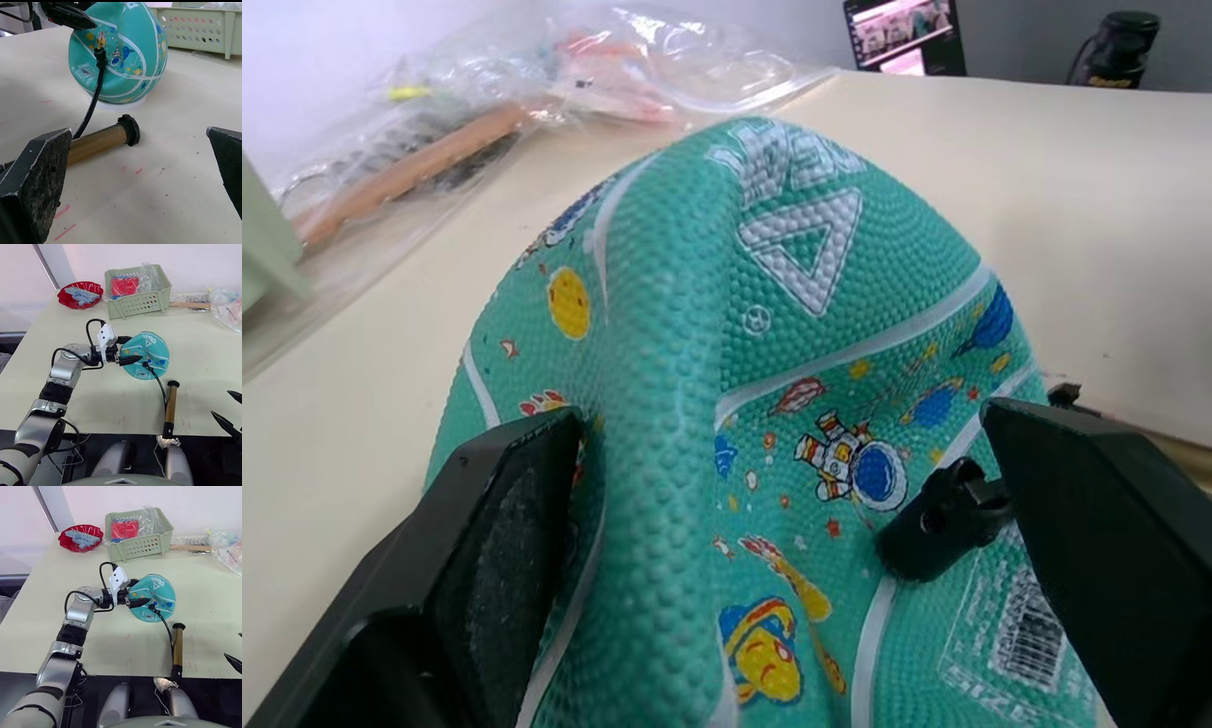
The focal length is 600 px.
Operator: From point [292, 302], how far is point [882, 628]? Use mm.
Robot: 382 mm
Operator: At what distance from the camera does point [701, 374] appear? Use mm.
Robot: 83 mm
Operator: Distance of point [292, 302] from the lens? Use mm.
Robot: 354 mm
Operator: Give me the depth of point [513, 71]. Use mm.
Robot: 545 mm
Operator: What's the depth to point [388, 193]? Use mm.
Robot: 435 mm
